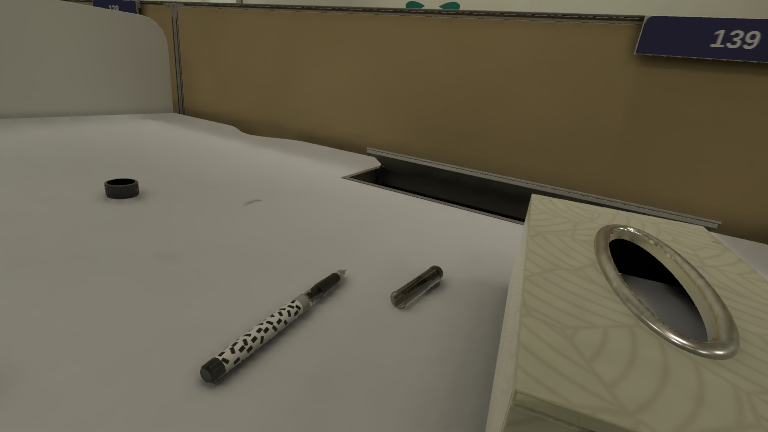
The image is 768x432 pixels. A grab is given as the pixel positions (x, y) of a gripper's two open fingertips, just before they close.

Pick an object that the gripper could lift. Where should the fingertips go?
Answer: [[270, 308], [313, 326]]

